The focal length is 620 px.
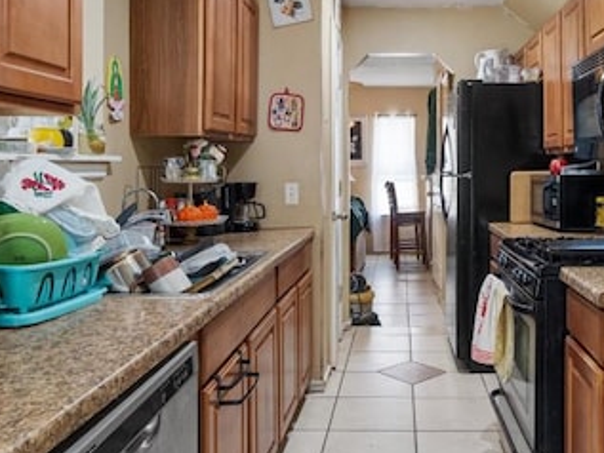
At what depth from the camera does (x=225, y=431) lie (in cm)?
179

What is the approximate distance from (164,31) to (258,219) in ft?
3.73

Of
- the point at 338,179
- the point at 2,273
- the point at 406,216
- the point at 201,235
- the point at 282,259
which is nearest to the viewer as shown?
the point at 2,273

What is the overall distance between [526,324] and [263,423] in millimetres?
981

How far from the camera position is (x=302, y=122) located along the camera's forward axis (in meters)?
3.42

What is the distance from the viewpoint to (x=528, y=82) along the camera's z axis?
136 inches

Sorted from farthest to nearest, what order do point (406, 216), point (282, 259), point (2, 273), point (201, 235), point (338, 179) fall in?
point (406, 216)
point (338, 179)
point (201, 235)
point (282, 259)
point (2, 273)

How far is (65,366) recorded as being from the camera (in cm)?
112

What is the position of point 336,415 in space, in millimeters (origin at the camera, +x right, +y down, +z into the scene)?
(182, 913, 3100)

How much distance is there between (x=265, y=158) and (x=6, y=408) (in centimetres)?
261

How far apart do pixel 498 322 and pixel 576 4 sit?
1.62 m

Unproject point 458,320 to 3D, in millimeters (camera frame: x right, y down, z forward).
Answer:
(955, 571, 3709)

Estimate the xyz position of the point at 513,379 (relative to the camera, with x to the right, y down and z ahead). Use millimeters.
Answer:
(819, 591, 2344)

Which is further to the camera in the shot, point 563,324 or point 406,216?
point 406,216

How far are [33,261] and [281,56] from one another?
229cm

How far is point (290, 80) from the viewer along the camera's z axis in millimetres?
3425

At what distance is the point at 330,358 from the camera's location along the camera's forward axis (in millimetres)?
3679

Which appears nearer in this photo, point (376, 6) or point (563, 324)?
point (563, 324)

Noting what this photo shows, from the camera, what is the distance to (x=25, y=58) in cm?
135

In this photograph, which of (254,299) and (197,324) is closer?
(197,324)

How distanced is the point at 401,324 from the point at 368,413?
5.60 ft

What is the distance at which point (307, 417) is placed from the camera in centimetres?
310

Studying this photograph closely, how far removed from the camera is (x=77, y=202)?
1689 millimetres
